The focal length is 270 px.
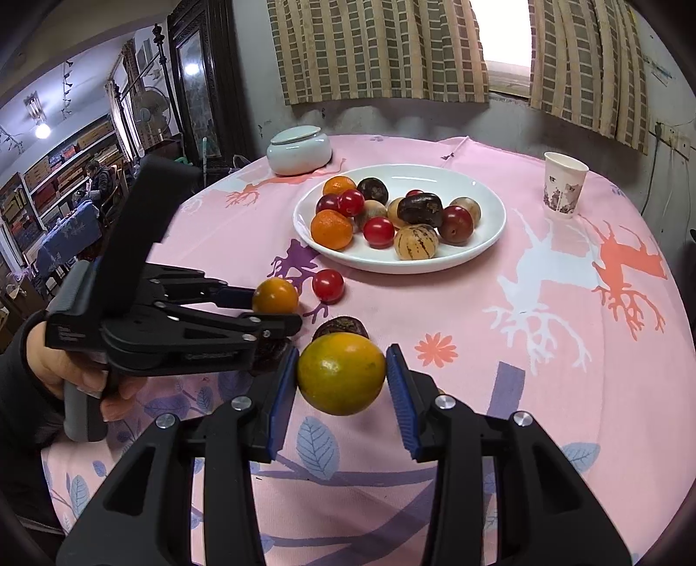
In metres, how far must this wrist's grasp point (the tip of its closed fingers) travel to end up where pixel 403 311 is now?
0.11

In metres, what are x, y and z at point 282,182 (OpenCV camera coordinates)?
(-0.123, -0.201, 0.489)

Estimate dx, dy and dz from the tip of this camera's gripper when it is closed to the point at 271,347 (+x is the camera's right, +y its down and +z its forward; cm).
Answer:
(-5.4, 0.9, 5.7)

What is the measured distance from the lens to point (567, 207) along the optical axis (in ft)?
0.88

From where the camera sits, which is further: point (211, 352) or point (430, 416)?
point (211, 352)

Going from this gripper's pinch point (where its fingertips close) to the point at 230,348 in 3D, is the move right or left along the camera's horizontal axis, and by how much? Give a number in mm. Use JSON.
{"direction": "left", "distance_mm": 59}

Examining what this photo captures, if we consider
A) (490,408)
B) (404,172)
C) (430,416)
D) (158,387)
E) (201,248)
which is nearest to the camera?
(430,416)

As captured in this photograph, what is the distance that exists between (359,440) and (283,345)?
0.290 feet

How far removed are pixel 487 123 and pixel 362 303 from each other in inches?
37.60

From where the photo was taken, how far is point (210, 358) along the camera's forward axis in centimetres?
12.2

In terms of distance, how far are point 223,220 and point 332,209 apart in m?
0.21

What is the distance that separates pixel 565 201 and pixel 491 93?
73.3 centimetres

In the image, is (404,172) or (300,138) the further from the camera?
(300,138)

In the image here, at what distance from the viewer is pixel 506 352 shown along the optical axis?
0.569 feet

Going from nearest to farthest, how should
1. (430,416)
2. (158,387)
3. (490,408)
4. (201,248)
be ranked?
(430,416) → (490,408) → (158,387) → (201,248)

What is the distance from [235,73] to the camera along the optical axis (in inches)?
41.69

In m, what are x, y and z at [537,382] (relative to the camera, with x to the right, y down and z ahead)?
(0.140, 0.071, 0.148)

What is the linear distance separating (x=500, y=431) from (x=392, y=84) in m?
1.06

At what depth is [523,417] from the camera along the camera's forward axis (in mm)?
63

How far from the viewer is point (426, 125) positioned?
904 millimetres

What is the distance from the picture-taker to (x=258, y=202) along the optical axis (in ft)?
1.41

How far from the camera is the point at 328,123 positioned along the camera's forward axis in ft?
3.69

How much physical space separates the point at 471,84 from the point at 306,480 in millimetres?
1058

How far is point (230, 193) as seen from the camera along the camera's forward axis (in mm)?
489

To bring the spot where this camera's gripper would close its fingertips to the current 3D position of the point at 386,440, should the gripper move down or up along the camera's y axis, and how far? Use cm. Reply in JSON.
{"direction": "down", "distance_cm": 6.2}

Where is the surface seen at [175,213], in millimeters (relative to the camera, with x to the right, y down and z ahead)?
(-77, -33, 101)

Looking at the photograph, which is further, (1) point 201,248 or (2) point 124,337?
(1) point 201,248
